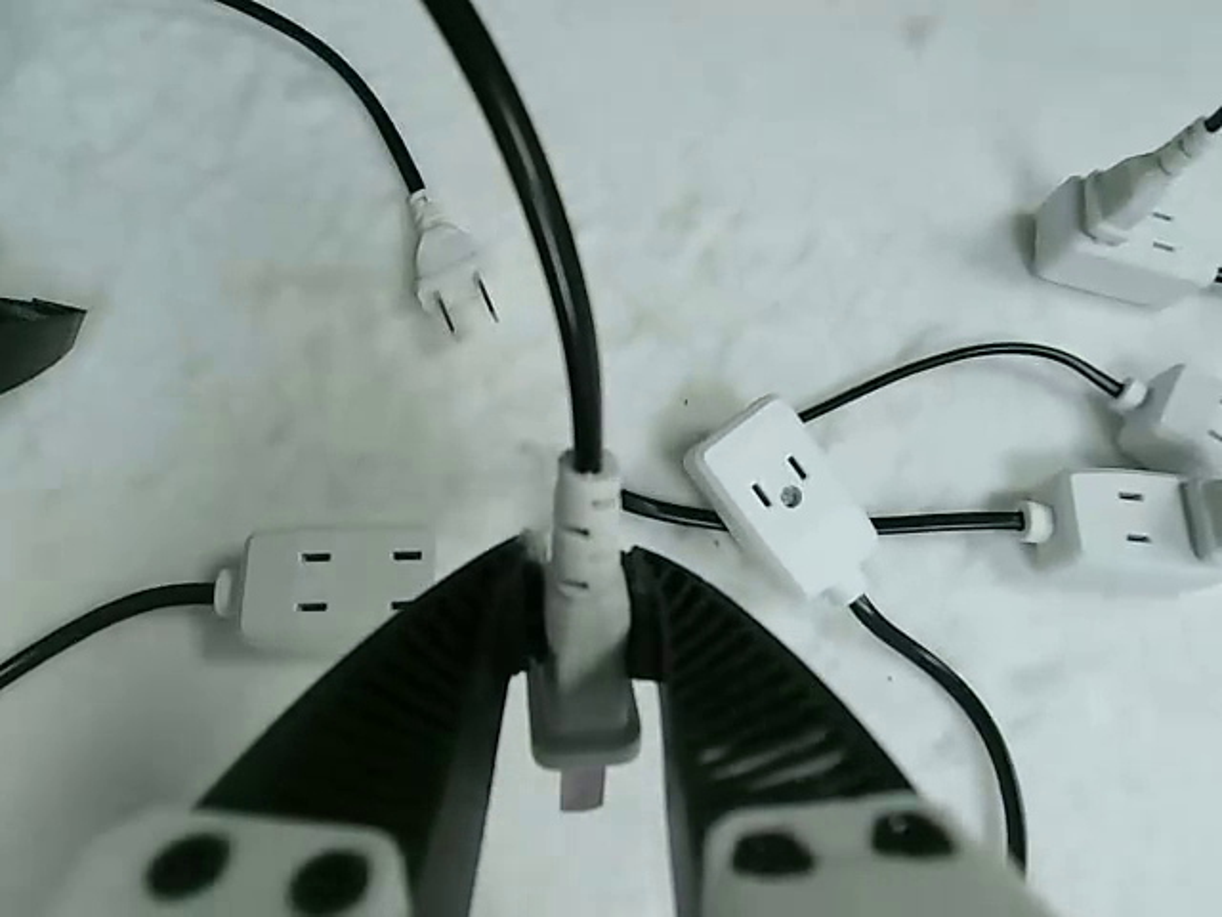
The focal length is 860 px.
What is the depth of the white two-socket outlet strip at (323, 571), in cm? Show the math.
Real span ~ 2.9 cm
Edge pixels: (322, 528), (327, 648)
Apparent span = sqrt((327 - 322)**2 + (648 - 528)**2) = 120 px
Depth = focal length * real span / apparent span = 860 * 2.9 / 120 = 20.8 cm
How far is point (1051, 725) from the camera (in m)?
0.232
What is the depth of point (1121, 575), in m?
0.237
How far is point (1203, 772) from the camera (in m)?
0.230
